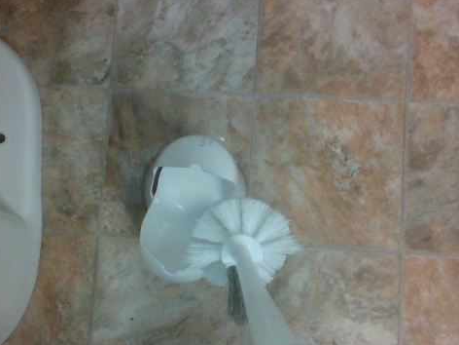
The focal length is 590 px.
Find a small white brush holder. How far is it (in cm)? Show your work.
Location: (195, 173)
Edges: (151, 269), (218, 143)
Size in pixels = sqrt((218 - 151)^2 + (269 - 143)^2) = 143 px
Real size ≈ 15.0 cm
Distance from the camera = focal length * real size / size in pixels = 590 * 15.0 / 143 = 61.9 cm
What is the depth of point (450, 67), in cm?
76.7
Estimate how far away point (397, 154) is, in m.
0.764
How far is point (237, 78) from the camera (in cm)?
78.9
